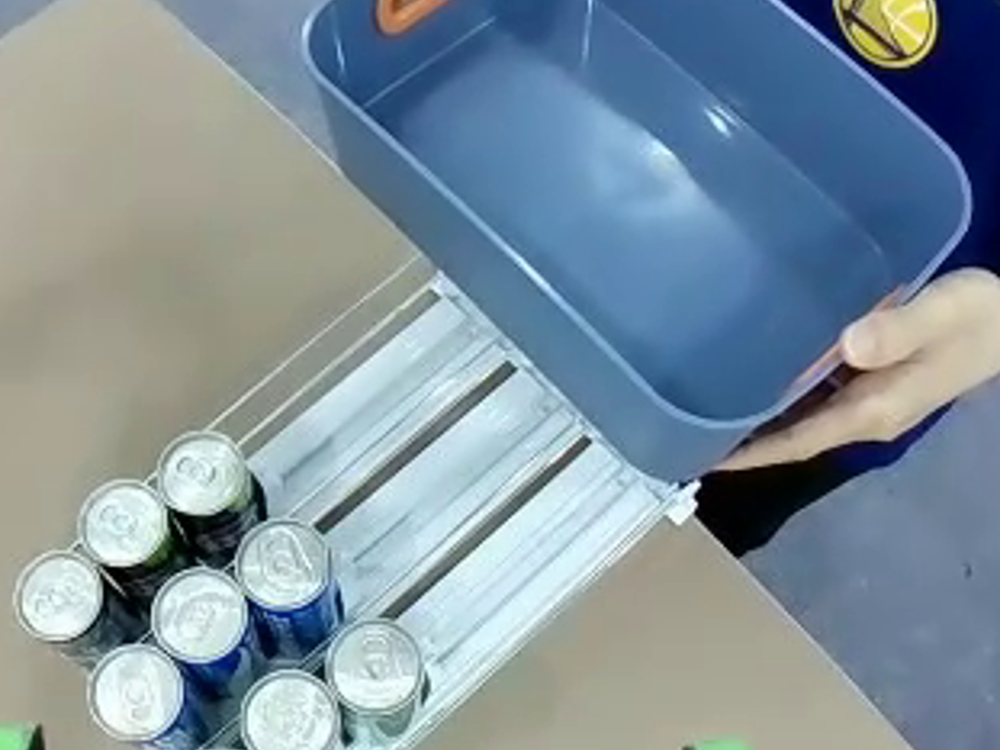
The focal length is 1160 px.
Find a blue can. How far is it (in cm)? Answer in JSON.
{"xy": [284, 558], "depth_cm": 62.0}
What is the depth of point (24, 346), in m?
0.834
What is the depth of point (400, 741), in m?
0.706
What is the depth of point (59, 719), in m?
0.732
